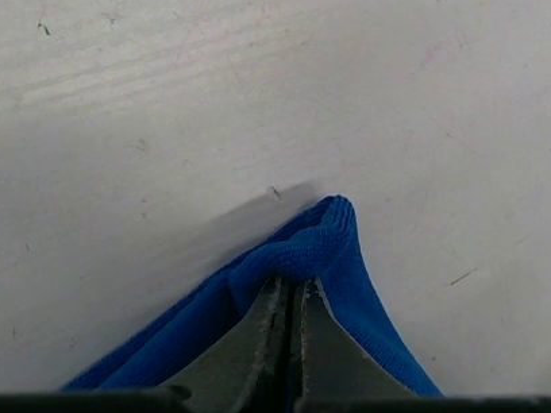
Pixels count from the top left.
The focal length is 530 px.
Query: Tell which is farther away: point (207, 131) or point (234, 352). Tell me briefly.
Result: My answer is point (207, 131).
Query: depth from camera for point (286, 38)
Tell me briefly.
Result: Roughly 0.159m.
Query: How far away does point (528, 301) sit from the point where this was shot? Tell me briefly.
Result: 0.207m, roughly.
Query: Does the gap between the lens and point (30, 190) exceed 0.3m? Reply YES or NO.
Result: NO.
Query: From point (207, 131), how far is point (368, 176)? Tell me briefly.
Result: Estimated: 0.056m.
Query: Point (289, 38) closer than 0.38m to the lens? Reply YES or NO.
Result: YES.
Query: Quick check: how far is point (234, 352) from point (289, 38)? Tell me briefly.
Result: About 0.102m apart.
Query: distance camera point (368, 176)
Tell me briefly.
Result: 0.174m from the camera.
